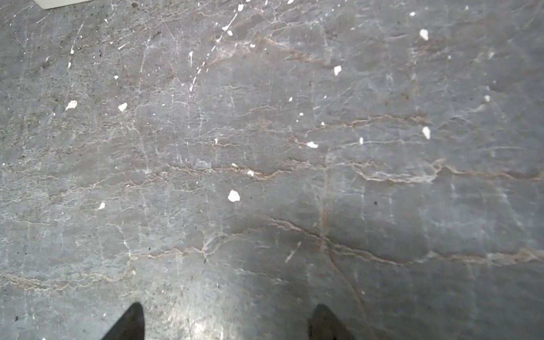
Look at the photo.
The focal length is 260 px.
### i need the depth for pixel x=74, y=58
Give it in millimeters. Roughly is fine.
Approx. 205 millimetres.

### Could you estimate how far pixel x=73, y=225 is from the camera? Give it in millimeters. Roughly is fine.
Approx. 172 millimetres.

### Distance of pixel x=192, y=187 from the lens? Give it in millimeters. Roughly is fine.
Approx. 167 millimetres.

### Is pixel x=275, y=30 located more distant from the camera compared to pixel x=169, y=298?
Yes.

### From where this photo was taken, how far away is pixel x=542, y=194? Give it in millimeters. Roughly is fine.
Approx. 145 millimetres.

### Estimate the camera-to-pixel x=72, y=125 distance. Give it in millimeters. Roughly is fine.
Approx. 190 millimetres.

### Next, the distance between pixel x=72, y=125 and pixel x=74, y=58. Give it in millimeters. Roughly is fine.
Approx. 61 millimetres.

